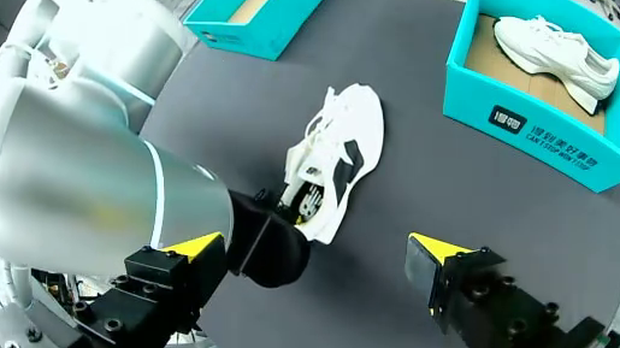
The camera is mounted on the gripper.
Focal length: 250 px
- Do you know how wide the shoe at (340,149) is? No need to be exact.
- I'd say 5 inches.
- Sanity check: how long is the shoe at (340,149) really? No need to be exact.
- Maybe 10 inches.
- For the shoe at (340,149) and the box at (527,113), which is farther from the camera?
- The shoe.
